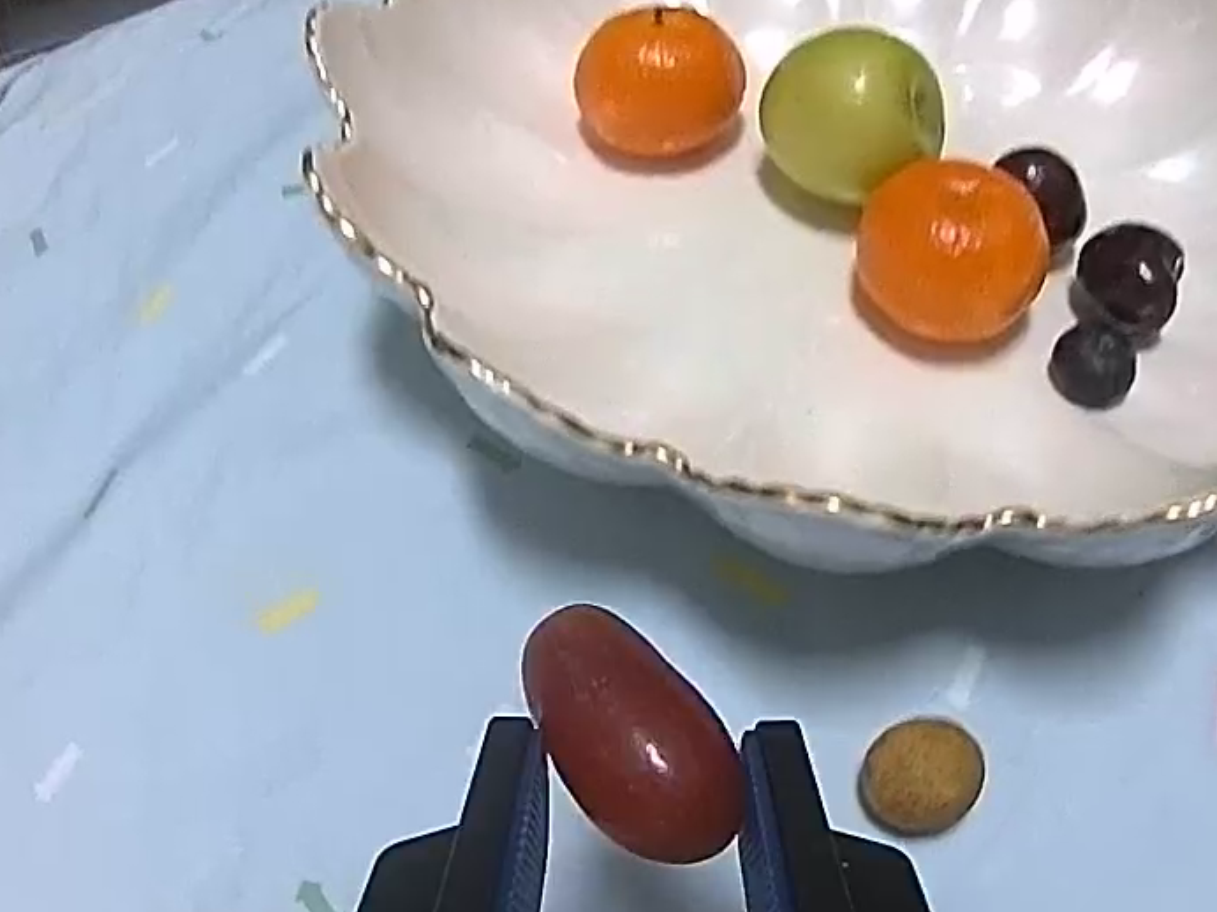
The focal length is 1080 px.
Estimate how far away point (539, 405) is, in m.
0.17
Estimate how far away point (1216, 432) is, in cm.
22.4
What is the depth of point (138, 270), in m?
0.29
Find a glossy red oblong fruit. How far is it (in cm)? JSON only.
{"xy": [629, 757], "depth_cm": 11.7}
